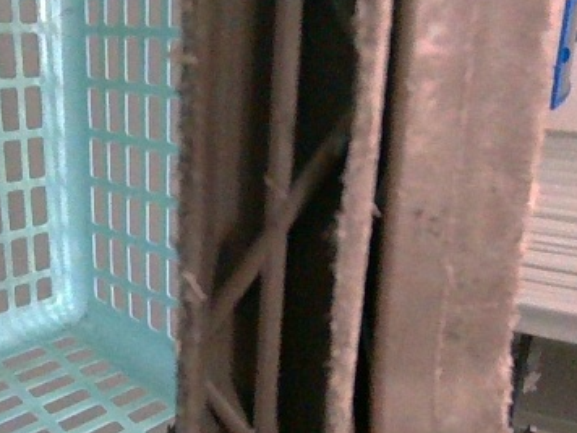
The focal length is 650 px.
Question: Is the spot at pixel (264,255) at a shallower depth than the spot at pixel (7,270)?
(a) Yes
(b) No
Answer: a

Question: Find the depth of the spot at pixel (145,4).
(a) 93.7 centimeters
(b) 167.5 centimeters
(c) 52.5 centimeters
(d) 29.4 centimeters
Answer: d

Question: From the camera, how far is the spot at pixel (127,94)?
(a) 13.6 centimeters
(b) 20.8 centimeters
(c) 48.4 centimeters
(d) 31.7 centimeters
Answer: d

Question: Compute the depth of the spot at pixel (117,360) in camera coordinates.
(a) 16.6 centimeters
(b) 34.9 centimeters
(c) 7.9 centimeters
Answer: b

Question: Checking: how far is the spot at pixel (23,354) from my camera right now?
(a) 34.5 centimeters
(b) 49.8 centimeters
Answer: a

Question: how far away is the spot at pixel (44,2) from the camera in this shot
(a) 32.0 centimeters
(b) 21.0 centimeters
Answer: a

